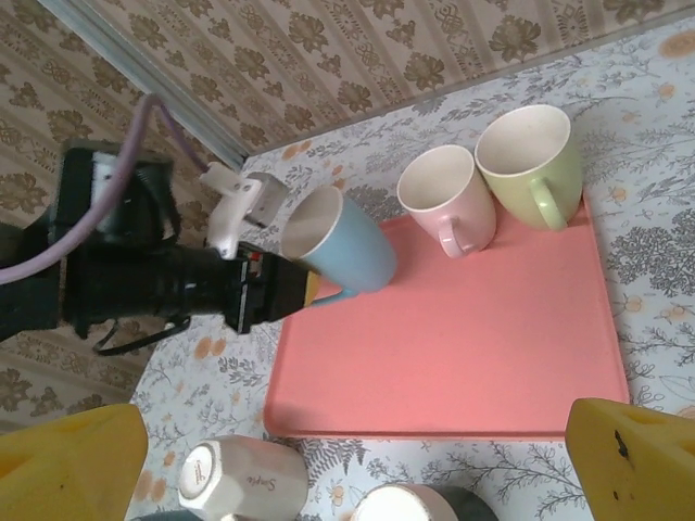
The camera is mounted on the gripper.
Which horizontal direction in the image must a gripper holding the blue mug at x=331, y=238 go to deliver it to the green mug at x=527, y=154, left or right?
Options: left | right
right
To shift a digital zoom from framing the pink mug at x=442, y=190 to framing the blue mug at x=331, y=238, which horizontal direction must the view pan in the image, right or left?
Options: left | right
left
